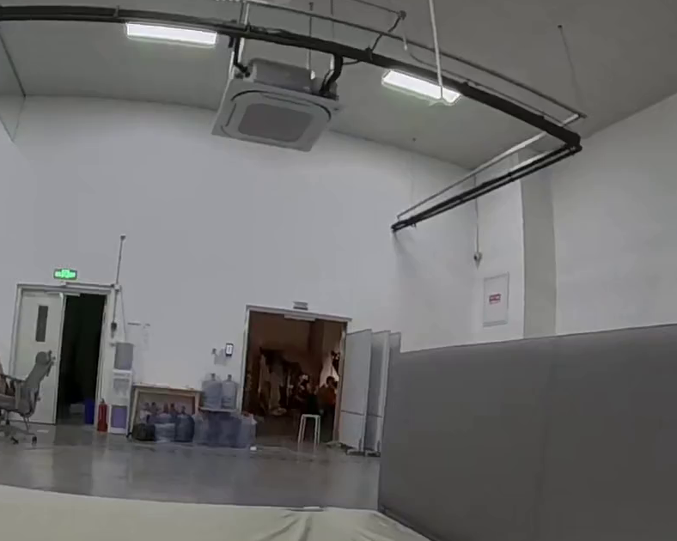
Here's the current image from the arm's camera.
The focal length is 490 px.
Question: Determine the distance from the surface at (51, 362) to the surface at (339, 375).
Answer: approx. 173.2 inches

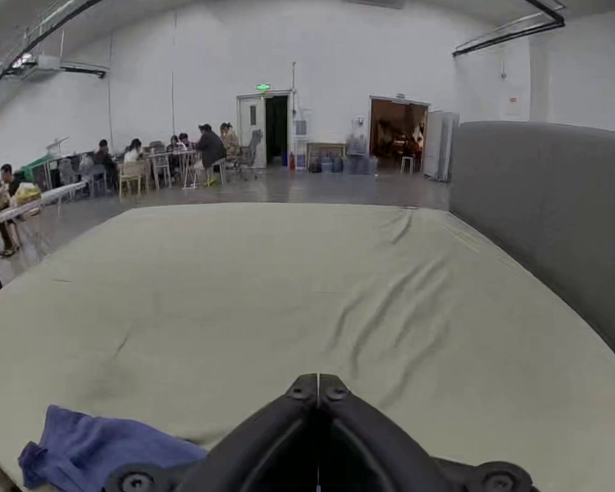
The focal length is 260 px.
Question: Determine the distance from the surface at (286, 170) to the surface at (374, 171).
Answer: approx. 89.1 inches

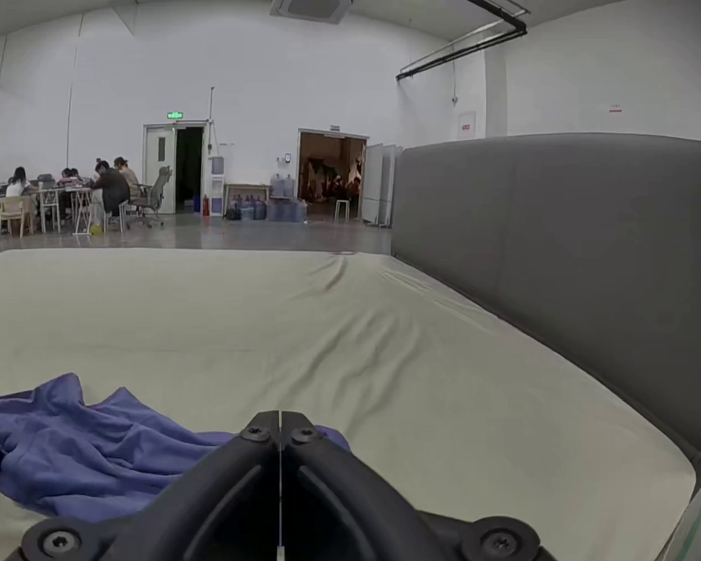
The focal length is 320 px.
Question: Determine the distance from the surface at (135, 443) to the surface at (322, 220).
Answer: approx. 273.0 inches

